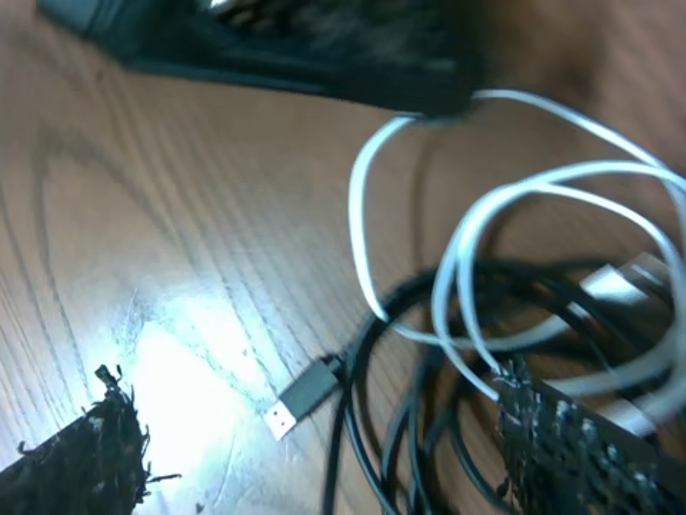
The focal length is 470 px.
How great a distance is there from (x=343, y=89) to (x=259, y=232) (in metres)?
0.136

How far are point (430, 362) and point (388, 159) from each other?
95 mm

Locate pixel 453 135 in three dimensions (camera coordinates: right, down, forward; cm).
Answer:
(5.1, -5.6, 21.8)

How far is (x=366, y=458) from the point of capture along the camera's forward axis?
0.204 metres

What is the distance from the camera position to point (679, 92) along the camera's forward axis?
209 mm

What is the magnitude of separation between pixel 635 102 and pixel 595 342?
0.106 m

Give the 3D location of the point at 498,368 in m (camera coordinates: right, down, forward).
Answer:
(0.065, 0.047, 0.202)

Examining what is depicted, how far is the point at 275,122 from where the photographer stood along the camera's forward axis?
0.753ft

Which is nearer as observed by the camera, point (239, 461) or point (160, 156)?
point (239, 461)

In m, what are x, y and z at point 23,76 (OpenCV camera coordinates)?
(-0.185, -0.105, 0.251)

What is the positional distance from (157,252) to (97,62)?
11.6 centimetres

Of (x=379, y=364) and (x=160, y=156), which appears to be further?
(x=160, y=156)

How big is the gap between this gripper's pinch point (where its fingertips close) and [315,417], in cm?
12.2

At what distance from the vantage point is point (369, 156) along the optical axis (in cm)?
22.2

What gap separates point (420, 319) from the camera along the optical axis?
8.27 inches

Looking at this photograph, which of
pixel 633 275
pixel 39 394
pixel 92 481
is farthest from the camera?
pixel 39 394

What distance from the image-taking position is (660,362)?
0.646 feet

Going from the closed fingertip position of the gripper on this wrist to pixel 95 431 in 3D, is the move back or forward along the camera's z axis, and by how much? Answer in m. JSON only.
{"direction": "back", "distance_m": 0.019}

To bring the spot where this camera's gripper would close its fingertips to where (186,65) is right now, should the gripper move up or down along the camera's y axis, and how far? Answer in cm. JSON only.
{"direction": "up", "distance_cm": 6.8}

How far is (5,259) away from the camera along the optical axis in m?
0.239

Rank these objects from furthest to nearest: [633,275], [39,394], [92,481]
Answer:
[39,394]
[633,275]
[92,481]

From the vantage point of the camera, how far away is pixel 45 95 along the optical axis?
248 millimetres

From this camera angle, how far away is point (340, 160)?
223 millimetres

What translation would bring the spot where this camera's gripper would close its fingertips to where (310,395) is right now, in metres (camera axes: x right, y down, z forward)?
(-0.007, 0.028, 0.114)

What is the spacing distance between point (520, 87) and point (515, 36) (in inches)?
1.00

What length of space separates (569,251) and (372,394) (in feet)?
0.345

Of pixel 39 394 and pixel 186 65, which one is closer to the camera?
pixel 186 65
